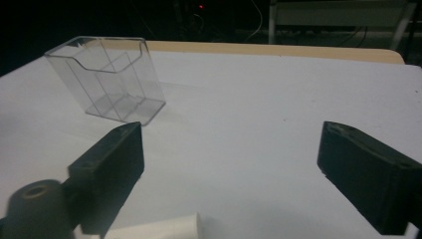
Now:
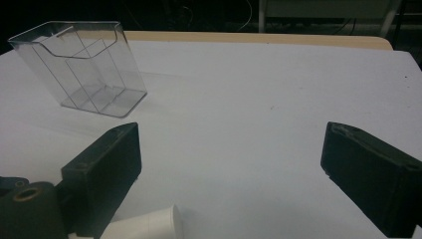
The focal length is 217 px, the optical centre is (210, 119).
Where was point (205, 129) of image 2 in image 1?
[221, 139]
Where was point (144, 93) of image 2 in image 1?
[163, 102]
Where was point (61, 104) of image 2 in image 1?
[85, 111]
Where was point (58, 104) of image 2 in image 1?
[83, 111]
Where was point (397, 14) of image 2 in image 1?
[410, 22]
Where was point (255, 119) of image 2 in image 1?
[268, 129]
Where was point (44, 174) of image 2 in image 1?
hidden
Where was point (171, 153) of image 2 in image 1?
[190, 161]
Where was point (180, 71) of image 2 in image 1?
[196, 81]
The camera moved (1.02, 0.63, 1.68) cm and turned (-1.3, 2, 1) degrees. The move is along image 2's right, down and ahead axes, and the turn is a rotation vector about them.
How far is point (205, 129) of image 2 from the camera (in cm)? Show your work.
Same point in image 1: (221, 139)
Lens distortion: small
Without the rotation = (221, 139) rotated by (1.3, -2, -1) degrees = (214, 134)
Disparity in x = 214 - 205 = 9 px, too small to triangulate
Depth ≈ 24.6 cm
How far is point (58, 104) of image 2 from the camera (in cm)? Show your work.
Same point in image 1: (83, 111)
Lens distortion: small
Without the rotation = (83, 111) rotated by (1.3, -2, -1) degrees = (72, 108)
Disparity in x = 72 - 58 = 14 px
Pixels from centre = 72 - 210 = -138 px
Depth = (focal length × move right - pixels from centre × move ahead) / disparity = (217 × 1.02 - (-138) × 1.68) / 14 = (221.34 - (-231.84)) / 14 = 453.18 / 14 = 32.4 cm
